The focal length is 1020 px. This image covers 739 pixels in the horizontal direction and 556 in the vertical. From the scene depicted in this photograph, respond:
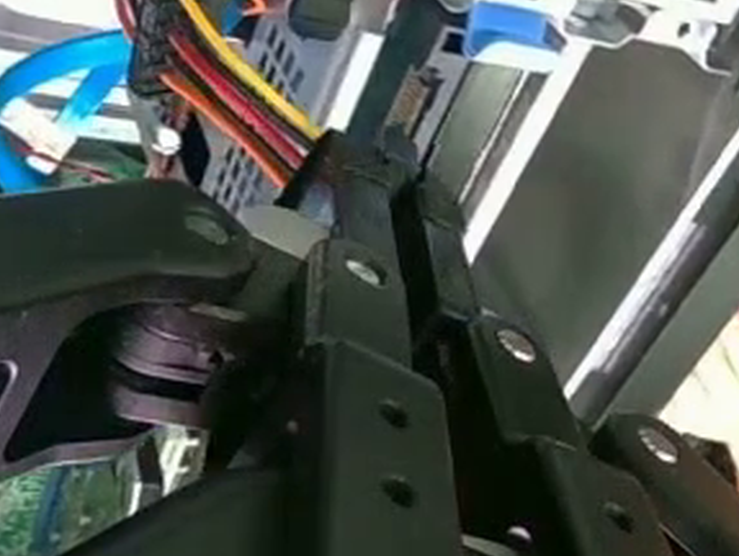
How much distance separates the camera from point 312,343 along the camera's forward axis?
0.106m

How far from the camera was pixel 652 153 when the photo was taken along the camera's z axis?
24.4cm

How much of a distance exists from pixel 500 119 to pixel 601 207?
2.71 inches

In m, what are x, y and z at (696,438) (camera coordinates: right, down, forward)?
(0.191, 0.094, 0.611)

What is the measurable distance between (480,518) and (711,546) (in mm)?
25

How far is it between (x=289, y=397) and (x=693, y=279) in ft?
0.502

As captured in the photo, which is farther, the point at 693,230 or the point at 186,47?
the point at 693,230

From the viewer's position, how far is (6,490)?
1.426 ft

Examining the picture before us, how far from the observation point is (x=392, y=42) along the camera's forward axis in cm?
19.4

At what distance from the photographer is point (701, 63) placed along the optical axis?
21.0 cm

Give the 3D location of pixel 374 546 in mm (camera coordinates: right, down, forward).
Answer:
(0, 20, 78)

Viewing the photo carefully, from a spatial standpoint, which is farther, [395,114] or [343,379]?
[395,114]

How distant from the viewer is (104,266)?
9.9 cm

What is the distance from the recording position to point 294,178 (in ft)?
0.522

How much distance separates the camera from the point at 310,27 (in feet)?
0.520

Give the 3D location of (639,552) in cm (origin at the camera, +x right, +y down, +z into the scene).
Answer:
(2.5, 2.5, 9.5)

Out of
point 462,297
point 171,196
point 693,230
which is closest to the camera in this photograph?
point 171,196

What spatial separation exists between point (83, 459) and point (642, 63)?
188 mm

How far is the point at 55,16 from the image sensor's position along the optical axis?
321mm

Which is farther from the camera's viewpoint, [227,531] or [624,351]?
[624,351]

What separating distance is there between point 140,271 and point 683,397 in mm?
499

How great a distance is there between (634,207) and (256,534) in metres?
0.183

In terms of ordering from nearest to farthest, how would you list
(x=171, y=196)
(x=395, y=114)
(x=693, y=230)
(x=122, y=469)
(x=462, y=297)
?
(x=171, y=196)
(x=462, y=297)
(x=395, y=114)
(x=693, y=230)
(x=122, y=469)
